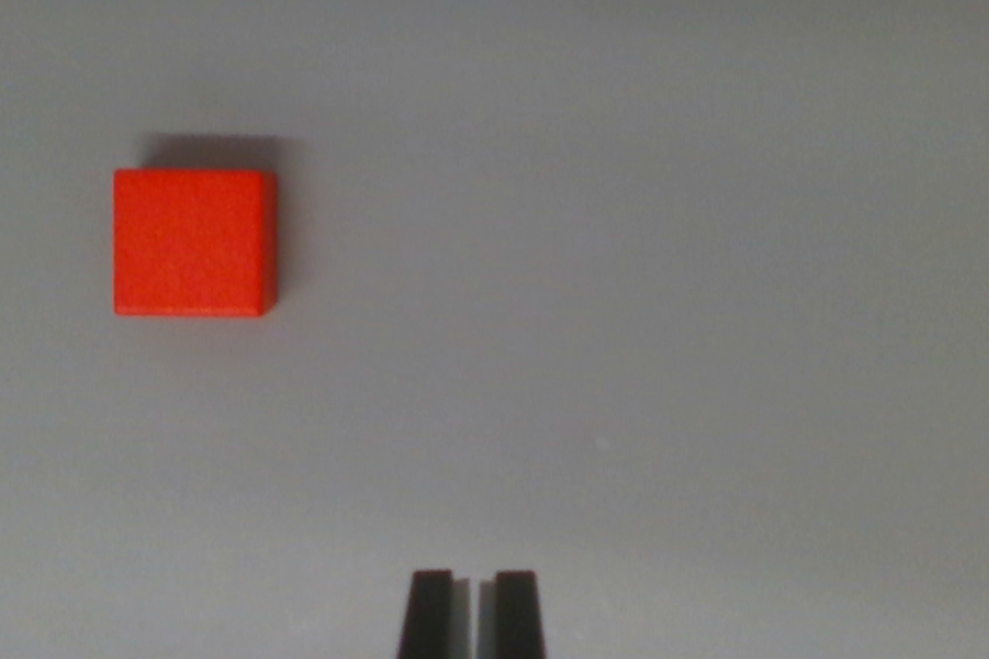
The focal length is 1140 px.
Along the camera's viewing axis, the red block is thirty-four centimetres out.
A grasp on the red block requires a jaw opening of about five centimetres.
